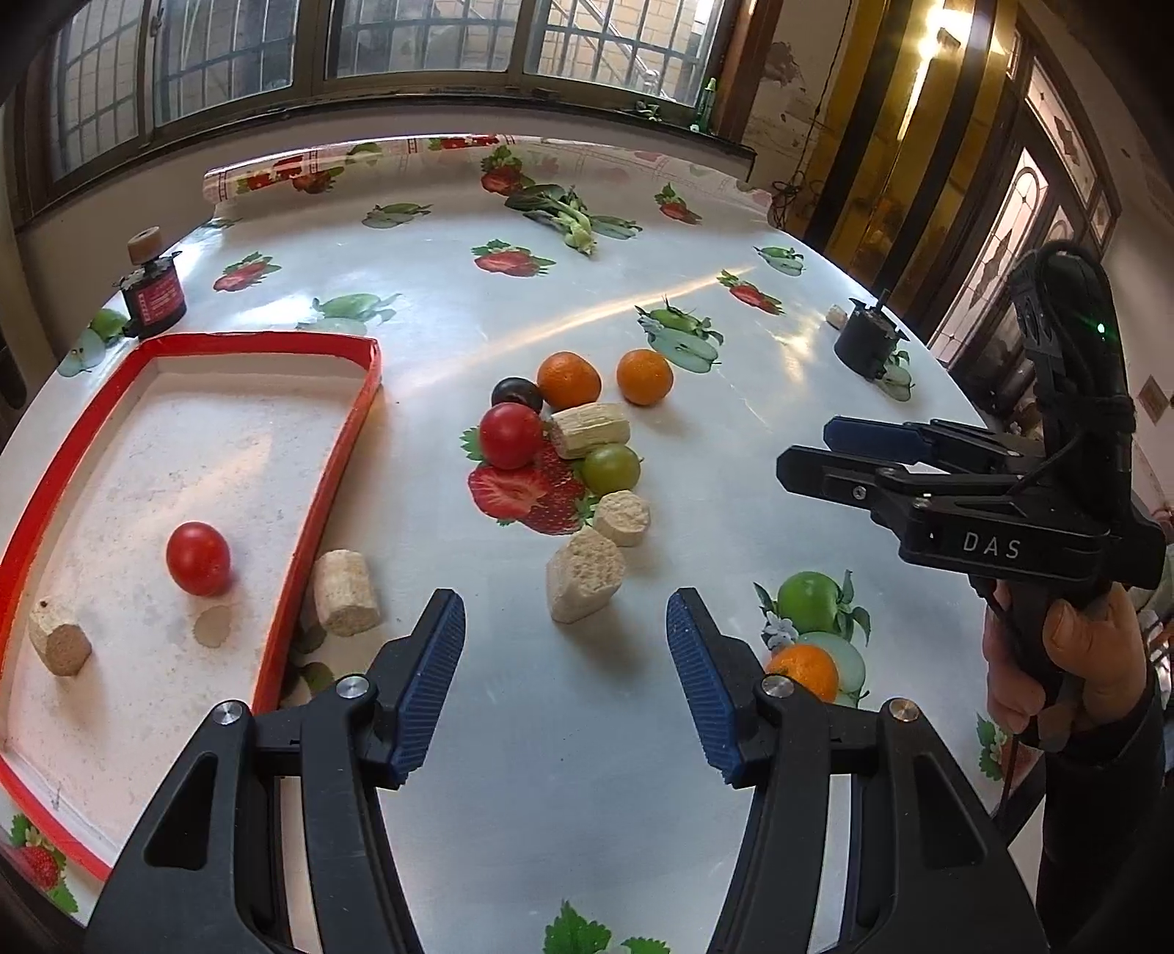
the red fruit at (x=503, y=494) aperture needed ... 4 cm.
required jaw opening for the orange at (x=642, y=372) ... 3 cm.
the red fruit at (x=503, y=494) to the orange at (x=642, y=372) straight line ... 11 cm.
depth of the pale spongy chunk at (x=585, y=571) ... 17 cm.
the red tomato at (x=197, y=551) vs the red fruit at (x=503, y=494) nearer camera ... The red tomato.
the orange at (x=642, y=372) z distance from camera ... 26 cm.
